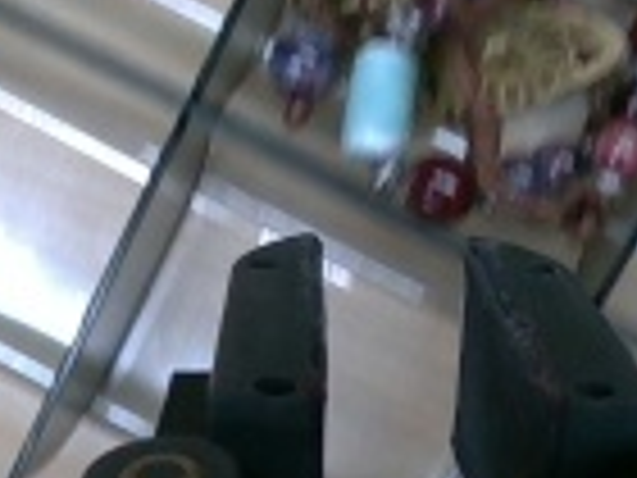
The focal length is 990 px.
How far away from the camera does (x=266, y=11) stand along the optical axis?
0.468 ft

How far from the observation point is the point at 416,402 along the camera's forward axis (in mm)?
157

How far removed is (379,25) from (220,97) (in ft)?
0.085

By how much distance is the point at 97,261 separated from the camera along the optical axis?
0.161 meters

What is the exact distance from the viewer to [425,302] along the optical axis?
0.155 meters

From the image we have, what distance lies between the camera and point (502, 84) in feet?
0.458

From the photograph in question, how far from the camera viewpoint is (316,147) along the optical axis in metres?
0.154

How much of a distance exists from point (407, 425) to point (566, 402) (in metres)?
0.085

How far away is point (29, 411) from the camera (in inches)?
6.51

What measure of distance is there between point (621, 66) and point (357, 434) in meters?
0.069

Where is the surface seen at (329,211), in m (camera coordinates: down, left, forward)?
(-0.004, -0.002, 0.155)

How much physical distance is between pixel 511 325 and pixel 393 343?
69mm

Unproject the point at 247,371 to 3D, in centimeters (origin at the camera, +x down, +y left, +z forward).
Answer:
(1.1, 0.6, 7.9)

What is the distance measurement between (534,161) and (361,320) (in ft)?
0.119

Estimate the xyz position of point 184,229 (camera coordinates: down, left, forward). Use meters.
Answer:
(-0.001, 0.021, 0.158)

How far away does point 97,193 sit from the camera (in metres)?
0.160

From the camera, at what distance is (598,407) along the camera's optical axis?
74mm

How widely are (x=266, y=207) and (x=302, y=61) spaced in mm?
26
